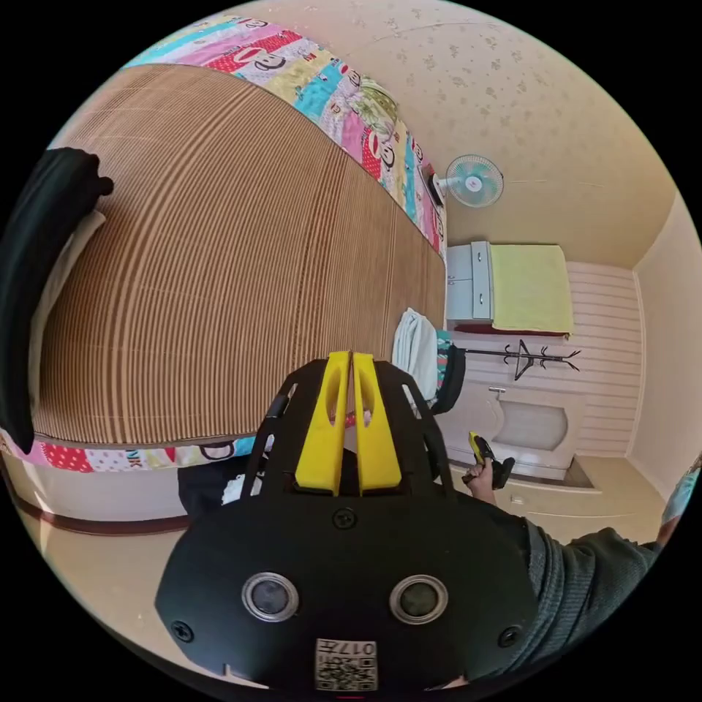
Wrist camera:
Prompt: What distance is the spot at pixel 260,415 from the camera at? (Unit: cm) Number only.
Response: 44.5

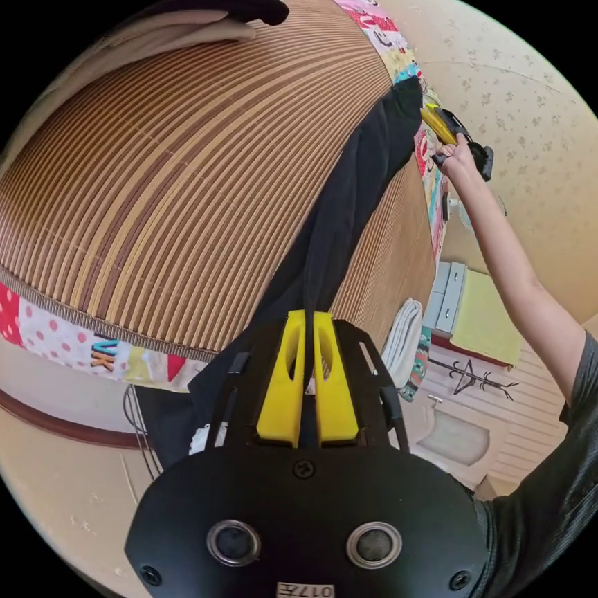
Prompt: What distance is the spot at pixel 265,224 from the camera at? (Unit: cm) Number only.
Response: 28.4

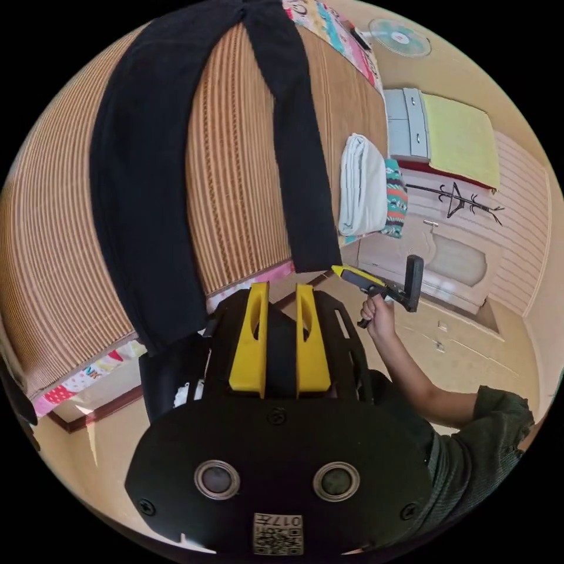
Prompt: What distance is the spot at pixel 333,182 from the camera at? (Unit: cm) Number only.
Response: 47.6

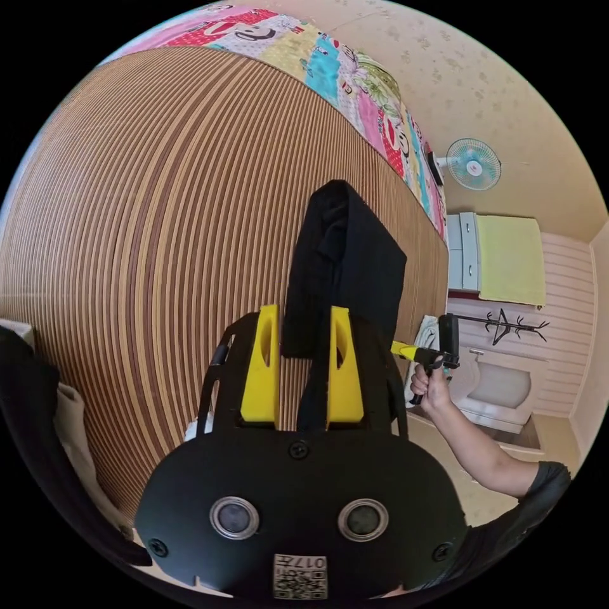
Prompt: What distance is the spot at pixel 253,201 from the camera at? (Unit: cm) Number only.
Response: 20.6

